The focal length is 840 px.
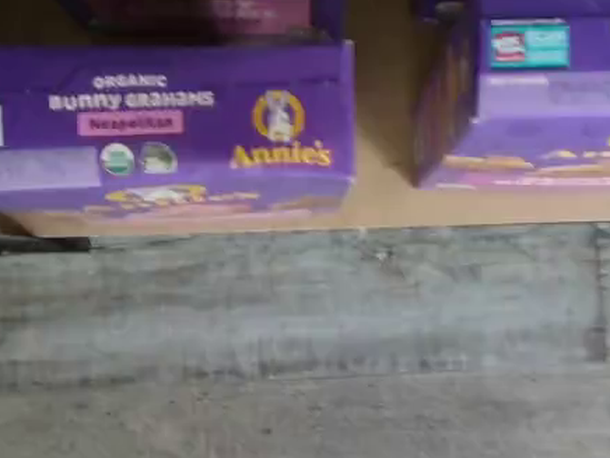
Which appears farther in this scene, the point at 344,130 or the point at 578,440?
the point at 578,440

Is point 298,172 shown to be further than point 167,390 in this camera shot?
No

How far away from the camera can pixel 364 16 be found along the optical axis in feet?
1.550

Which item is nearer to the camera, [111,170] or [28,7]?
[111,170]

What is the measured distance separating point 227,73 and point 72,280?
1.017ft

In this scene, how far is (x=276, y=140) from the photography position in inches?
10.35

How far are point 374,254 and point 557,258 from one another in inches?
4.58

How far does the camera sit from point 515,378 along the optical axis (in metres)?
0.521

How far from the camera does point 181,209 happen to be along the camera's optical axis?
348 millimetres

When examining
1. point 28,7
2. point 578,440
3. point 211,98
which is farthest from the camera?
point 578,440

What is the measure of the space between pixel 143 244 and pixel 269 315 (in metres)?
0.091

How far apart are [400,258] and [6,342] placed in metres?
0.251

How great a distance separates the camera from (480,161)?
0.347m

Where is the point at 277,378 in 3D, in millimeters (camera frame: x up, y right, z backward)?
(-93, -17, -527)

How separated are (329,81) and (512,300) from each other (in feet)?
0.996

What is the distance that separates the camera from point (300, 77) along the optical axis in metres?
0.264

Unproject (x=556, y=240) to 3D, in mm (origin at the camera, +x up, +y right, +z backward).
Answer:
(-7, 160, -529)

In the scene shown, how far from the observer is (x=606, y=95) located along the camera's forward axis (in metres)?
0.263

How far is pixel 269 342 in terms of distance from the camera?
529 millimetres

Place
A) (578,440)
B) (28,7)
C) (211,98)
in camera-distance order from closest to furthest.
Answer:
(211,98), (28,7), (578,440)

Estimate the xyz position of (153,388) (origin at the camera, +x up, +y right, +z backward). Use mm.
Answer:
(-99, -94, -530)

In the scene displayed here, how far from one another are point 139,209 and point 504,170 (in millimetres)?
157

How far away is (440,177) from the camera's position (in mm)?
401
